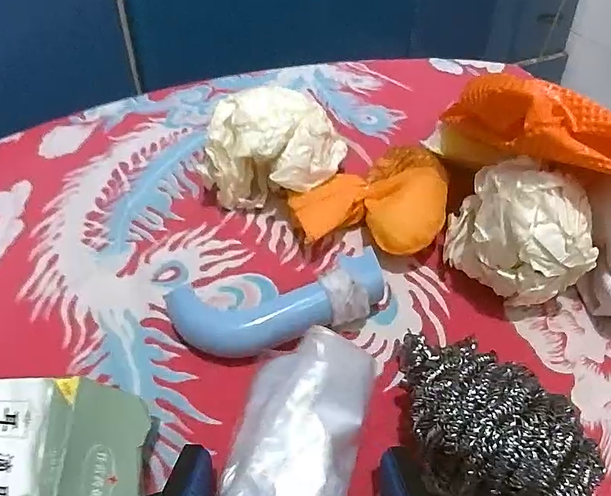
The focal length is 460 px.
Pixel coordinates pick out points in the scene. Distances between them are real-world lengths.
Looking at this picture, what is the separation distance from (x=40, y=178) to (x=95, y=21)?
27.2cm

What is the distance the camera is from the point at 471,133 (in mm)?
168

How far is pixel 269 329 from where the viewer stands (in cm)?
14.5

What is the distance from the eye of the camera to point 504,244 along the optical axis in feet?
0.47

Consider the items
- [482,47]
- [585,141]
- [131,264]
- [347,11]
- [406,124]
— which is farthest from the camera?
[482,47]

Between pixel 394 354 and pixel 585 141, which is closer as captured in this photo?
pixel 585 141

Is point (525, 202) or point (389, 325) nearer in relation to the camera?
point (525, 202)

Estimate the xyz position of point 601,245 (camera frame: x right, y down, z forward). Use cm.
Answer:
(11.5, -0.6, 15.5)

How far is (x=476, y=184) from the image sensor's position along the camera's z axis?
15.6cm

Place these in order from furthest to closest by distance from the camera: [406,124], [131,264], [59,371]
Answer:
[406,124], [131,264], [59,371]

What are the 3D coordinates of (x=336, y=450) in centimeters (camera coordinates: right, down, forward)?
(0.8, 5.0, 10.7)

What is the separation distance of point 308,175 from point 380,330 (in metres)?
0.07

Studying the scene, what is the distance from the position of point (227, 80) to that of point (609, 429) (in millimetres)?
289

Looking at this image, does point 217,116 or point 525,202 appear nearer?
point 525,202

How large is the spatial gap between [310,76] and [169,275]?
18.0cm

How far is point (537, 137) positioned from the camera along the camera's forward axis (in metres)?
0.13

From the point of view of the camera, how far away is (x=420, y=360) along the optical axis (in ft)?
0.44

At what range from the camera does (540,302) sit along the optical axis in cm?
15.5

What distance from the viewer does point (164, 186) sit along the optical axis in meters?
0.22

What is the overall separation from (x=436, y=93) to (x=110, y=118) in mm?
207

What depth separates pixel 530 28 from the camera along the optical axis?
95.6 cm

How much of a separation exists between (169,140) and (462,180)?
156mm

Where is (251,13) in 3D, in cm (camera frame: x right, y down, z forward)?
(-6.5, -29.7, 52.7)
